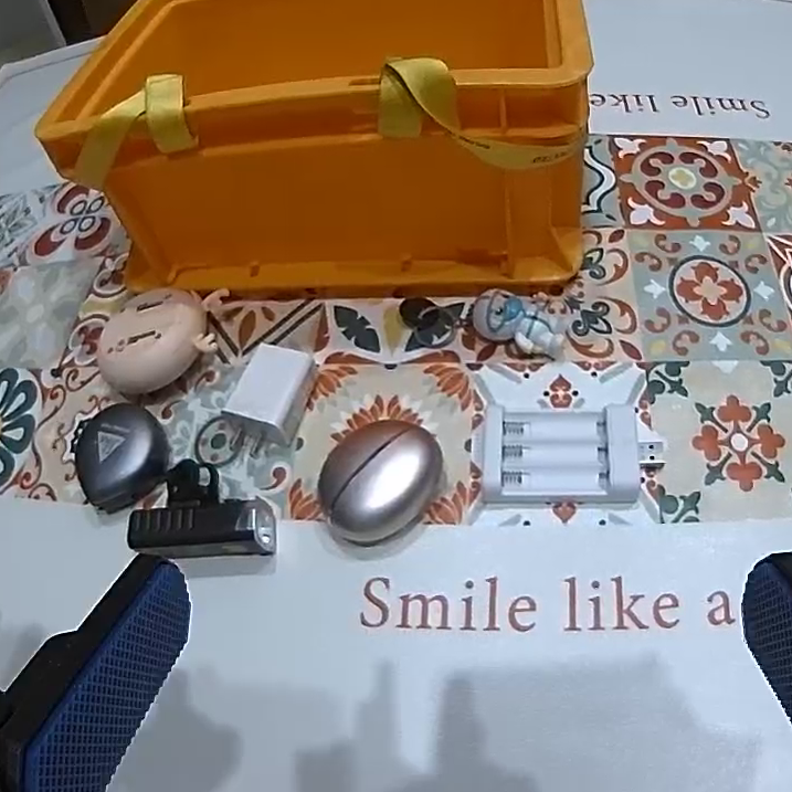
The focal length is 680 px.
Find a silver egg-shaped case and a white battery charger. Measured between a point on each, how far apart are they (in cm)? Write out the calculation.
Silver egg-shaped case: pixel (379, 474), depth: about 30.6 cm
White battery charger: pixel (558, 452), depth: about 32.9 cm
Offset in the image plane: about 8.5 cm
Depth offset = 32.9 - 30.6 = 2.3 cm
Total distance = sqrt(offset in the image plane^2 + depth offset^2) = sqrt(8.5^2 + 2.3^2) = 8.8 cm
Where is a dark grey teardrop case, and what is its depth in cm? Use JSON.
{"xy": [116, 452], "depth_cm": 32.5}
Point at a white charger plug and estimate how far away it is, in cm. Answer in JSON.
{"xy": [267, 393], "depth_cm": 34.3}
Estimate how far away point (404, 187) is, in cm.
34.0
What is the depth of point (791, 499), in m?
0.309
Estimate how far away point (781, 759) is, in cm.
24.2
